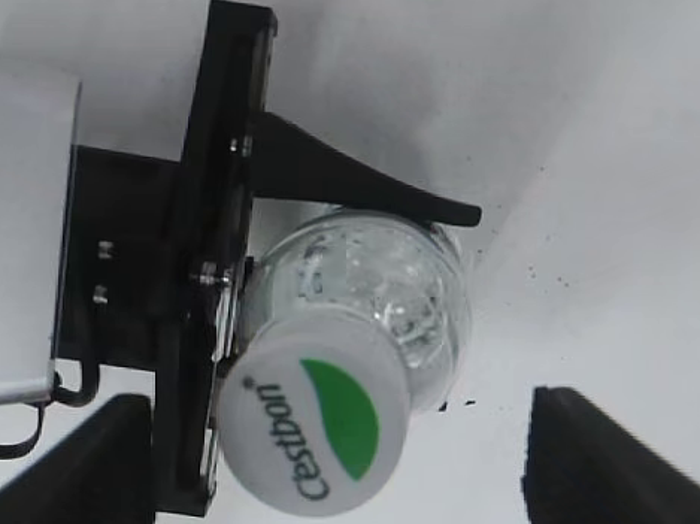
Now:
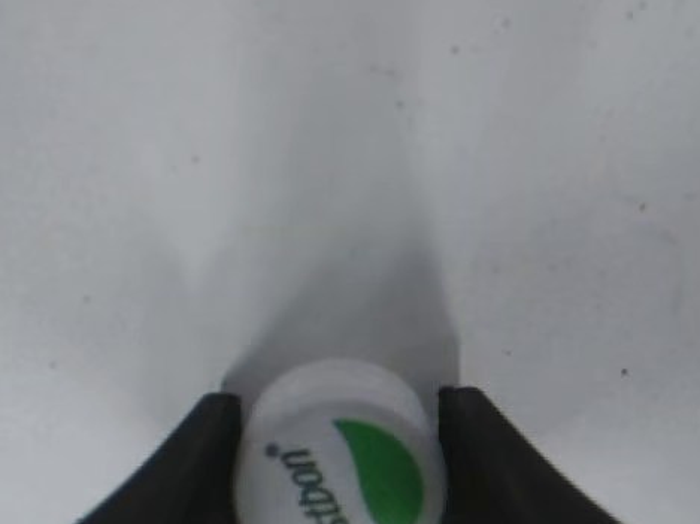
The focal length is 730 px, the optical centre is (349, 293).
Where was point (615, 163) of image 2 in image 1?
out of view
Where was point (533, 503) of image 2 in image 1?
on the gripper
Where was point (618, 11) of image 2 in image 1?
out of view
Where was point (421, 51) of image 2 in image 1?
out of view
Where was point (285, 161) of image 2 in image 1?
out of view
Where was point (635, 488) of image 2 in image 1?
out of view
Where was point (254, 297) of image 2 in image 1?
out of view
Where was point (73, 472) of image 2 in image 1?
out of view
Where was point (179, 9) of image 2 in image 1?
out of view
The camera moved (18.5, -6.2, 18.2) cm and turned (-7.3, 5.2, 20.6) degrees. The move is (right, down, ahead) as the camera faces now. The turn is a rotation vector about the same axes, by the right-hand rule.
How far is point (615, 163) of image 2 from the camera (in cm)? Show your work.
Same point in image 1: out of view, so can't triangulate
Depth ≈ 10.3 cm
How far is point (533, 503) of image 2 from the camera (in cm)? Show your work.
Same point in image 1: it moves with the camera, so can't triangulate
Depth ≈ 8.4 cm
